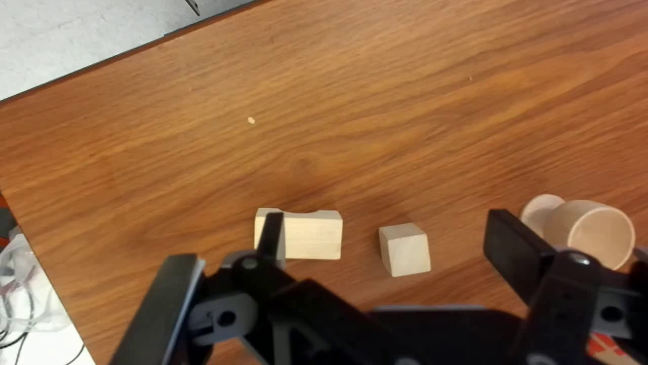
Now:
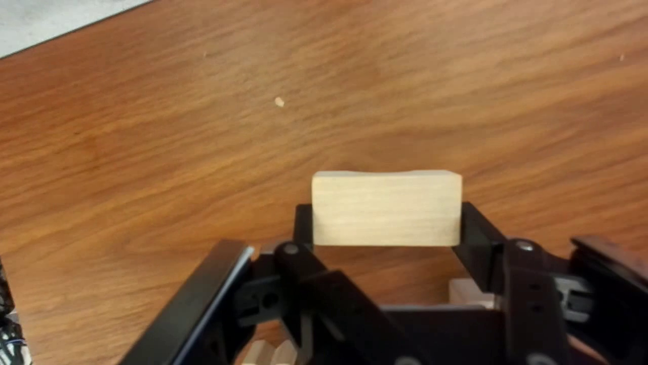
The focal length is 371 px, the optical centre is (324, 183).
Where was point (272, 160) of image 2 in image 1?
[250, 162]
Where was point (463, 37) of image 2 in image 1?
[373, 68]
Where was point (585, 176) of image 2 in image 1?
[454, 154]
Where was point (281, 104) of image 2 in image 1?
[253, 122]
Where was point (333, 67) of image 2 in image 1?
[287, 93]
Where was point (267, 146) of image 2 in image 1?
[245, 152]
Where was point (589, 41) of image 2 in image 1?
[451, 68]
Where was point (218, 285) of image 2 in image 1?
on the gripper
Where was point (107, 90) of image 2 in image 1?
[113, 120]
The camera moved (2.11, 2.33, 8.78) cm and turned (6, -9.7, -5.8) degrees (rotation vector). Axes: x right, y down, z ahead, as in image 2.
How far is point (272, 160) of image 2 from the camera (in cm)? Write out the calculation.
In image 1: (250, 162)
Lens distortion: small
Corrected for the turn = (250, 162) rotated by (-6, 9.7, 5.8) degrees = (314, 197)
Disparity in x = 314 − 272 = 42 px
Pixels from centre = 314 − 324 = -10 px
Depth = (focal length × move right − pixels from centre × move ahead) ÷ disparity = (371 × 2.11 − (-10) × 8.78) ÷ 42 = (782.81 − (-87.8)) ÷ 42 = 870.61 ÷ 42 = 20.7 cm
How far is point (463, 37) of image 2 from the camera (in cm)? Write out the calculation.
In image 1: (373, 68)
Lens distortion: small
Corrected for the turn = (373, 68) rotated by (-6, 9.7, 5.8) degrees = (447, 115)
Disparity in y = 115 − 37 = 78 px
Pixels from centre = 115 − 183 = -68 px
Depth = (focal length × move down − pixels from centre × move ahead) ÷ disparity = (371 × 2.33 − (-68) × 8.78) ÷ 78 = (864.43 − (-597.04)) ÷ 78 = 1461.47 ÷ 78 = 18.7 cm
